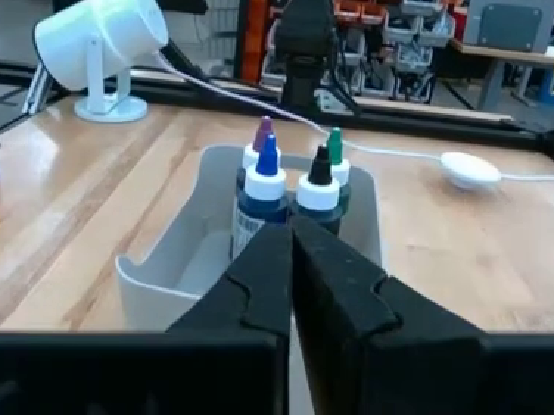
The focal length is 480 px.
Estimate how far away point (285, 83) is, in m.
0.718
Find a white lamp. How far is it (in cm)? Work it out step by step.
Pixel: (100, 33)
Endpoints: (83, 1), (140, 119)
Apparent size = sqrt((140 - 83)^2 + (119 - 1)^2) = 131 px
True size ≈ 17.1 cm
Depth = focal length * true size / apparent size = 480 * 17.1 / 131 = 62.7 cm
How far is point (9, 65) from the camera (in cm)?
78.9
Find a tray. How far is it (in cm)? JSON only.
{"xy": [192, 239], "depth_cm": 37.0}
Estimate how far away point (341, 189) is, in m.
0.326
